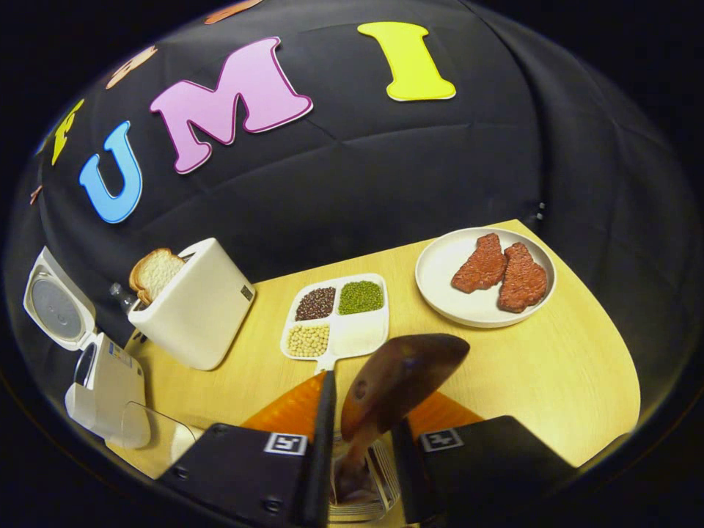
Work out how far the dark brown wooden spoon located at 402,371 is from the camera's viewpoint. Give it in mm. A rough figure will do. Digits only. 57
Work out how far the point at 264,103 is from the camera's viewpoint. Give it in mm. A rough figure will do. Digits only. 349
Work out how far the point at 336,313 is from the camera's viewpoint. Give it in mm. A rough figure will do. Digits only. 329
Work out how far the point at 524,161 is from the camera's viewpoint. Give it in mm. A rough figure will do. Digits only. 449
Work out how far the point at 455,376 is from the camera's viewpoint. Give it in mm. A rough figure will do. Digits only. 202
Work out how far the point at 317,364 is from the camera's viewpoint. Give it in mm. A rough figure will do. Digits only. 258
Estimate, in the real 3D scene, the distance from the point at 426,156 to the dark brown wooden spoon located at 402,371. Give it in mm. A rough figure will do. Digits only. 518
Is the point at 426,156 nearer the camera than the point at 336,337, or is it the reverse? point at 336,337
